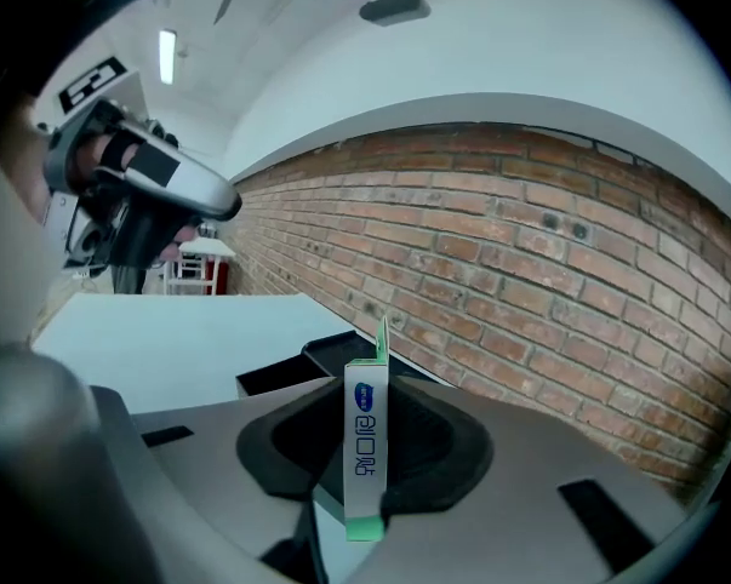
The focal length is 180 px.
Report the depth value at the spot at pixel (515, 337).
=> 32.5 centimeters
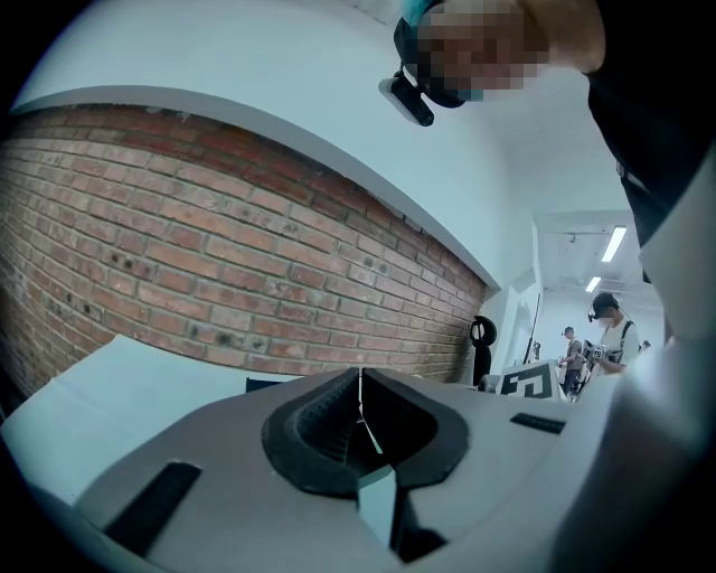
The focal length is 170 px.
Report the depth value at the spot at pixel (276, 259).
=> 45.0 centimeters
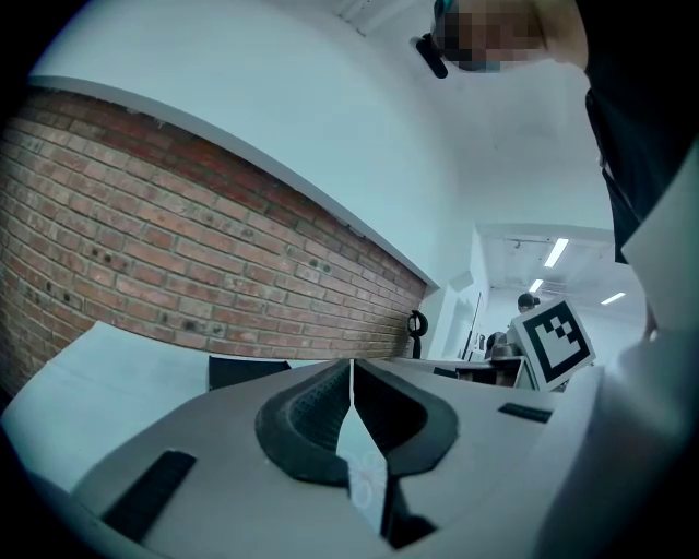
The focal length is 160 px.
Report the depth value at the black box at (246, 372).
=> 36.0 centimeters
